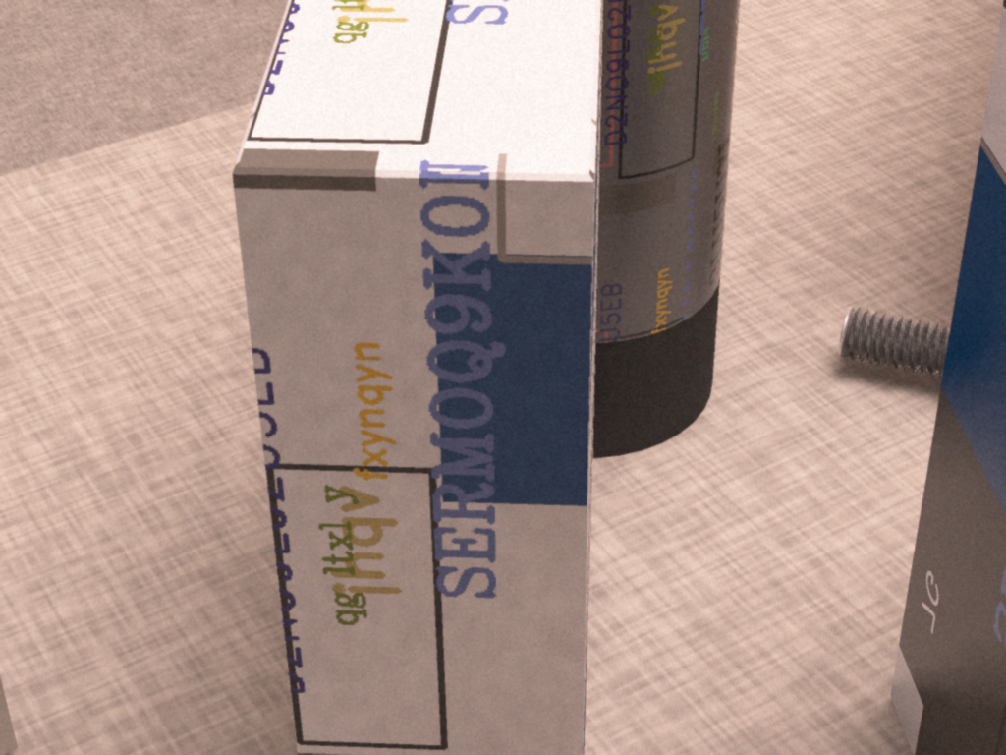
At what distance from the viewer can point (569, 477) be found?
0.315 meters

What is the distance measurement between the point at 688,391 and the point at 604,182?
0.269 ft

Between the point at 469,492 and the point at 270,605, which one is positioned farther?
the point at 270,605

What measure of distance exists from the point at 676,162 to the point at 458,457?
188mm

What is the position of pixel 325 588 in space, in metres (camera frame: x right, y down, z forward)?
(-0.031, 0.037, 0.334)

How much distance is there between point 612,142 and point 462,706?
0.568 ft

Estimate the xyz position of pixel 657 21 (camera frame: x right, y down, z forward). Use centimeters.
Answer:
(3.7, -8.5, 45.4)

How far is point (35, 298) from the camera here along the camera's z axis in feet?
1.962

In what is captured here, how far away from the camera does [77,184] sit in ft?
2.139

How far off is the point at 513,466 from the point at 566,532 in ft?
0.055

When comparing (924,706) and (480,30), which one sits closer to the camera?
(480,30)

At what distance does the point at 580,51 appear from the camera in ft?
1.020

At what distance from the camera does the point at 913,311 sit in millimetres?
587

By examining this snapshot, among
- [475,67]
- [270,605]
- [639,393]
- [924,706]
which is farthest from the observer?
[639,393]

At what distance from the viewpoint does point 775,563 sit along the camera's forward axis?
1.633ft

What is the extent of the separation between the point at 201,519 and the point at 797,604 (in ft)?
0.525

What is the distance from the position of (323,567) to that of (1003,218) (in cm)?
14.2

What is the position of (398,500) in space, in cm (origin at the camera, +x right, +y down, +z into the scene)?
(-1.8, 2.1, 32.0)

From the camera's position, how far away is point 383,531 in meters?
0.325

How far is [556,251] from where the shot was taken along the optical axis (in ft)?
0.945

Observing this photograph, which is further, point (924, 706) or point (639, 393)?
point (639, 393)

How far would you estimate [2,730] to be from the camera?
0.443 metres

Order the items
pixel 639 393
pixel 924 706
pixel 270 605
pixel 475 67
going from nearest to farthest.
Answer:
pixel 475 67, pixel 924 706, pixel 270 605, pixel 639 393
